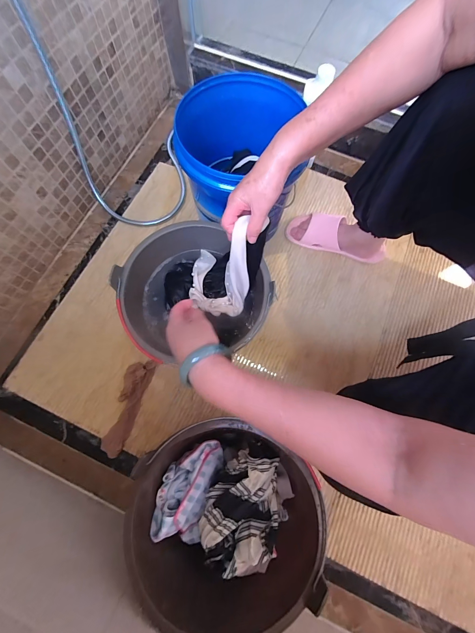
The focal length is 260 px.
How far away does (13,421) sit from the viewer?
1.759ft

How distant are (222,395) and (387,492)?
0.535ft

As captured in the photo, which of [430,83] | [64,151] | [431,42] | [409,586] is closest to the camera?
[431,42]

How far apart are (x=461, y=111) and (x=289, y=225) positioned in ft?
1.339

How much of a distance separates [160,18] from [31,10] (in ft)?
1.149

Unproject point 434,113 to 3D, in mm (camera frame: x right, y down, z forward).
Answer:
(227, -235, 302)

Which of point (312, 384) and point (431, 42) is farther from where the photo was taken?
point (312, 384)

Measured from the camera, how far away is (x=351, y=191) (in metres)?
0.496

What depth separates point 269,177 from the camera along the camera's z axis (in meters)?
0.339

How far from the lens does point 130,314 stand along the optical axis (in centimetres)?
50.2

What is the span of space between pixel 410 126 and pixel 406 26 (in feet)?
0.337

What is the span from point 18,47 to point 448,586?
3.835 ft

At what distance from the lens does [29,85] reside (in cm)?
45.3

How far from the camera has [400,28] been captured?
0.265 metres

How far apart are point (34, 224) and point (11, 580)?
22.99 inches

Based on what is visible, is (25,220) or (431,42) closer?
(431,42)

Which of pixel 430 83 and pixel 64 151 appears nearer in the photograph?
pixel 430 83

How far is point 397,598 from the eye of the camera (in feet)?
1.574

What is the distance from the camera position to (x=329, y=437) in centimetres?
24.9

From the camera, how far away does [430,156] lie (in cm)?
33.5

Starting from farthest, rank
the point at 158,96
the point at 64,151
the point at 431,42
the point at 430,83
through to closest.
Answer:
the point at 158,96, the point at 64,151, the point at 430,83, the point at 431,42

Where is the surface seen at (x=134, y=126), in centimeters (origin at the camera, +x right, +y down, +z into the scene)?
(-27.7, -51.2, 70.6)

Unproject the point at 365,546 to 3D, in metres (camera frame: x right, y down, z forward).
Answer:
(0.239, 0.432, 0.492)
